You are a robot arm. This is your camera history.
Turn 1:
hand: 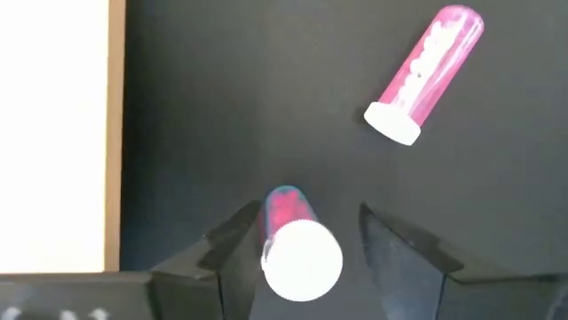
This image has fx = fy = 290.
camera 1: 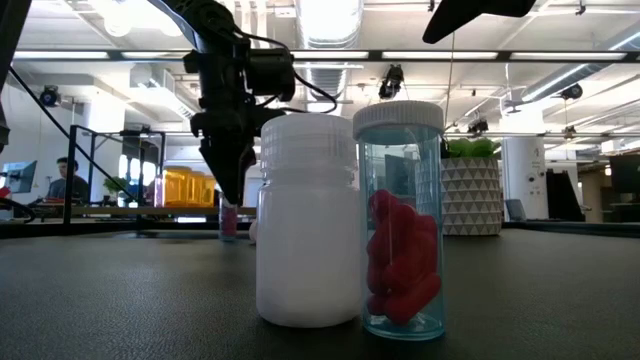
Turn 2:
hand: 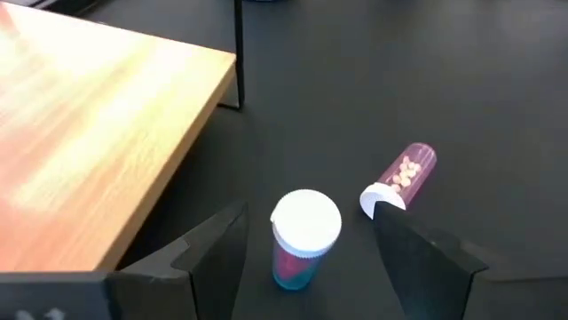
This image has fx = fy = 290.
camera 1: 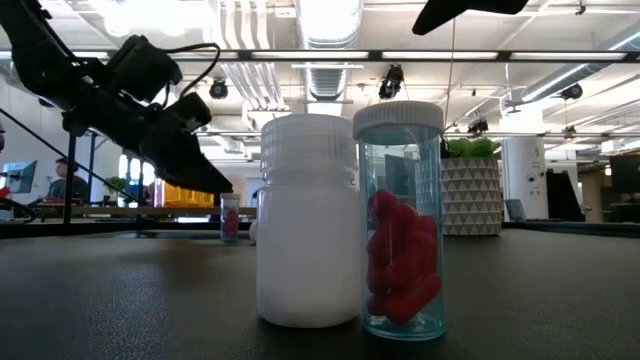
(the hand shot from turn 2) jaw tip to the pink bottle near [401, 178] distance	10 cm.
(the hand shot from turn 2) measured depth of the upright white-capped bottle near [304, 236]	10 cm.
